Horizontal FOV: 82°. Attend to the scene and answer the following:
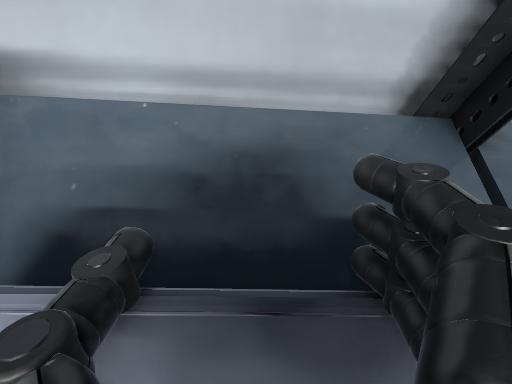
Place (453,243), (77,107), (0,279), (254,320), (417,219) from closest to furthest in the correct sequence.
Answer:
(453,243) → (417,219) → (254,320) → (0,279) → (77,107)

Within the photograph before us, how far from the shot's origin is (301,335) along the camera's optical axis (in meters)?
0.119

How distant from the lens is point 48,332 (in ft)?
0.259

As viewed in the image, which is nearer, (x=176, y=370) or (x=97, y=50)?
(x=176, y=370)

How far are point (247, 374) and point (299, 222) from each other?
0.137 meters

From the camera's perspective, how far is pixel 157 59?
11.39 inches

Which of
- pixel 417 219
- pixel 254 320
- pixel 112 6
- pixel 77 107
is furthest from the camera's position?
pixel 77 107

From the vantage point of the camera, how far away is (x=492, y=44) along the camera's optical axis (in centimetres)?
24.3

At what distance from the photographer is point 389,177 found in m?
0.105

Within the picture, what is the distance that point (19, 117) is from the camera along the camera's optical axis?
0.842 feet

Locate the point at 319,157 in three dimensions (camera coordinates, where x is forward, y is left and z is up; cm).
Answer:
(26.9, -5.8, 3.1)

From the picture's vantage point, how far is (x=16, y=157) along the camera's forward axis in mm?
237

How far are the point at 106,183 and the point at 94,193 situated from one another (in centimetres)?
1.2

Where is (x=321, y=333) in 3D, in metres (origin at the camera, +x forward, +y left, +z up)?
(0.120, -0.027, -0.058)

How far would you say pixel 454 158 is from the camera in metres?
0.286

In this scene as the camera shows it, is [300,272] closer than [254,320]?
No

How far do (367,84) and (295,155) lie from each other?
0.134 metres

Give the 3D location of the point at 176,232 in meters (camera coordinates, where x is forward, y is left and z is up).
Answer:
(0.219, 0.059, -0.030)

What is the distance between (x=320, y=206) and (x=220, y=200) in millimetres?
82

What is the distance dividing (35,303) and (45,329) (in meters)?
0.048

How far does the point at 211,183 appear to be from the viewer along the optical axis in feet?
0.799

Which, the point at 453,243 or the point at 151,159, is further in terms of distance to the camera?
the point at 151,159

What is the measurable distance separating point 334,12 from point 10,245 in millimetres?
310
